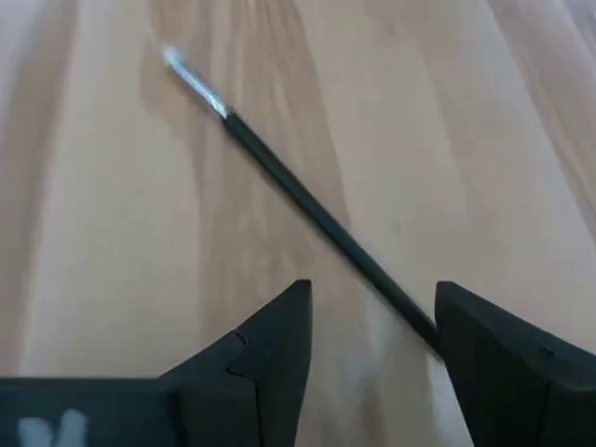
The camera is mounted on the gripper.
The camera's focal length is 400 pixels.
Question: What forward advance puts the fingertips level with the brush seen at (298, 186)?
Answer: ~3 centimetres

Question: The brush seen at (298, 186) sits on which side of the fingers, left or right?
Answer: left

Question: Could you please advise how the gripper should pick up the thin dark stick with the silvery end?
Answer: Please close the fingers gently across the middle of its dark shaft, keeping clear of the silvery end.

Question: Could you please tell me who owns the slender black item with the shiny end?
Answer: Sorry, I can't tell from the photo.

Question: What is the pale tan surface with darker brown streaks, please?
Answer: It's a wooden surface.

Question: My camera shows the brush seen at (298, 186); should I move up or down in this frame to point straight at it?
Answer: up

